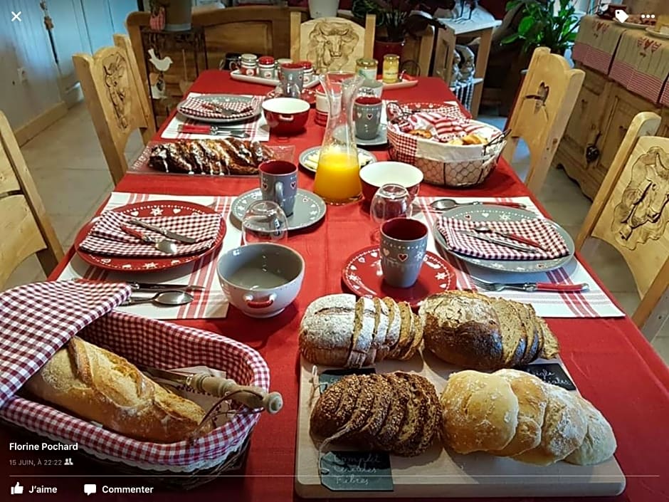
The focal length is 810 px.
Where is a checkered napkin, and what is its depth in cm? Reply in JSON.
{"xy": [134, 246], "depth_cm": 145.5}
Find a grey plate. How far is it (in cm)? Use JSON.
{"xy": [509, 217], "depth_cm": 162.3}
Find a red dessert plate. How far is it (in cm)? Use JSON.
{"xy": [148, 260], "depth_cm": 142.0}
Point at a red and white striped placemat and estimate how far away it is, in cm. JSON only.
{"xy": [536, 298], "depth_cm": 138.8}
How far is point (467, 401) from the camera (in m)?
1.096
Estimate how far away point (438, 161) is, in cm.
172.3
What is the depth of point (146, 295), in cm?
136.3
